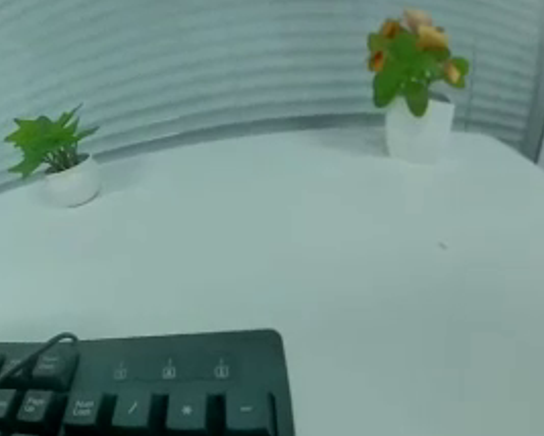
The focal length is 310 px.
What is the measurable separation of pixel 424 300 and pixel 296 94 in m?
0.367

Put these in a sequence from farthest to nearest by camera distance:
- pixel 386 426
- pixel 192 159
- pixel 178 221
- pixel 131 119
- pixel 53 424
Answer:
1. pixel 131 119
2. pixel 192 159
3. pixel 178 221
4. pixel 386 426
5. pixel 53 424

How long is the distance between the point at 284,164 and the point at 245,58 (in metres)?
0.194

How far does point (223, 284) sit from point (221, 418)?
0.107 m

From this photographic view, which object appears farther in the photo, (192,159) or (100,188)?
(192,159)

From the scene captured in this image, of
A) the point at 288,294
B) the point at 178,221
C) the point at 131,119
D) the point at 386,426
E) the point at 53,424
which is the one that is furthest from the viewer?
the point at 131,119

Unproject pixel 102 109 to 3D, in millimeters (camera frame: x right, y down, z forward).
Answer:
(-223, -172, 413)

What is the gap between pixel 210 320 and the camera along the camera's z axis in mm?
165

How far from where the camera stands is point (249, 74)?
17.93 inches

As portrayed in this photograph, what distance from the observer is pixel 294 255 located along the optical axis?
0.219 metres

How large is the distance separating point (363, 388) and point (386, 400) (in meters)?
0.012

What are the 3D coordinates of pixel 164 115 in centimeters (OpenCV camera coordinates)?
(-14.2, -15.4, 44.3)

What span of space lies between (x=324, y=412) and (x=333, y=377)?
19 mm

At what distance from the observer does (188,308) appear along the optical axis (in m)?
0.173

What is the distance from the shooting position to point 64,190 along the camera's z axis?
0.918 feet

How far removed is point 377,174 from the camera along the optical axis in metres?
0.329

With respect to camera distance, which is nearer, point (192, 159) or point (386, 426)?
point (386, 426)

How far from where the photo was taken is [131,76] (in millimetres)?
409

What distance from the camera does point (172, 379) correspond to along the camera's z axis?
94 millimetres

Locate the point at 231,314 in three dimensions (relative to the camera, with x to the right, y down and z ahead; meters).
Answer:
(-0.021, 0.054, 0.171)

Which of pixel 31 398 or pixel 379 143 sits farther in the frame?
pixel 379 143

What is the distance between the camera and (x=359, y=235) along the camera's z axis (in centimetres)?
24.1

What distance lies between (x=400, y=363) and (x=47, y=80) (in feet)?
1.659
